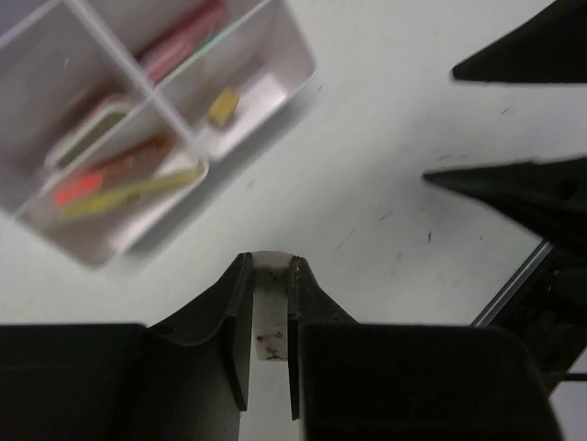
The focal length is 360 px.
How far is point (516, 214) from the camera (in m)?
0.161
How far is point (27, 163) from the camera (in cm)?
25.0
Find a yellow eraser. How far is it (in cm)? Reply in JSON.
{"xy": [223, 107], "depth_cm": 25.1}
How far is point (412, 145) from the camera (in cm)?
32.8
